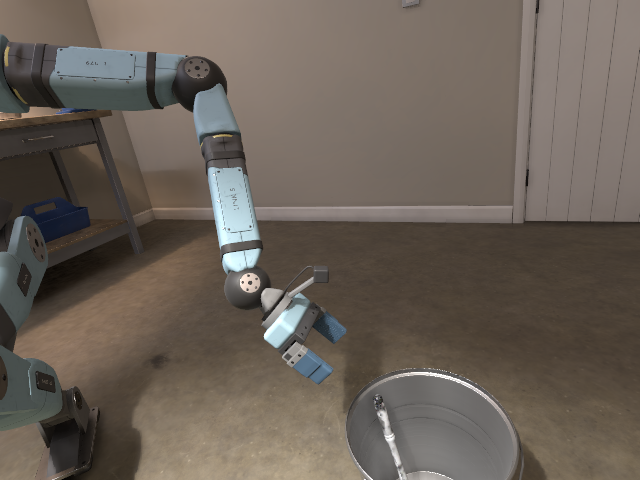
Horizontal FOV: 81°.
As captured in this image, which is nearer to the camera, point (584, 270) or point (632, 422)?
point (632, 422)

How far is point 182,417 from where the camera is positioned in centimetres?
107.0

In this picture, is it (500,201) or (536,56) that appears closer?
(536,56)

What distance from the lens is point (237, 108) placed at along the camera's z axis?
2.514 meters

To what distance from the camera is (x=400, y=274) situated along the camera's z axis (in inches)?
66.39

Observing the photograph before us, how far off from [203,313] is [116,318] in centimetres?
42.1

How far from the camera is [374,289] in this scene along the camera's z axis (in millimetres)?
1594

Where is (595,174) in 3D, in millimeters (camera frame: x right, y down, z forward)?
(1351, -321, 1824)

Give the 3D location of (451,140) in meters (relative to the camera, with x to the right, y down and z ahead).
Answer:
(0.719, -0.544, 2.034)

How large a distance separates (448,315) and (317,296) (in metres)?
0.543

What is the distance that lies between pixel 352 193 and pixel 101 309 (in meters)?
1.538

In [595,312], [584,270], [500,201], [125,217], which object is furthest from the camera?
[125,217]

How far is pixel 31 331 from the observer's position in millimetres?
1677

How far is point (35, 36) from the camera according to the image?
7.879 ft

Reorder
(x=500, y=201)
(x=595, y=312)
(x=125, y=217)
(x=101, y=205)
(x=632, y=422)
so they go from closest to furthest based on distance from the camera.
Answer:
(x=632, y=422), (x=595, y=312), (x=500, y=201), (x=125, y=217), (x=101, y=205)

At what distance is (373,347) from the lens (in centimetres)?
123.9

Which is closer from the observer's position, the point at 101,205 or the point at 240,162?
the point at 240,162

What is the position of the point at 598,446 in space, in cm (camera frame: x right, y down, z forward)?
(61.3, 45.5, 81.9)

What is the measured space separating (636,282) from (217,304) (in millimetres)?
1658

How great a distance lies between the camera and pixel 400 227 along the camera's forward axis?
2237mm

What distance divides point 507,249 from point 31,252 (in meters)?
1.819

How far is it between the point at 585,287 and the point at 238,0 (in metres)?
2.341

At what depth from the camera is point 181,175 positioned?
296.1 centimetres
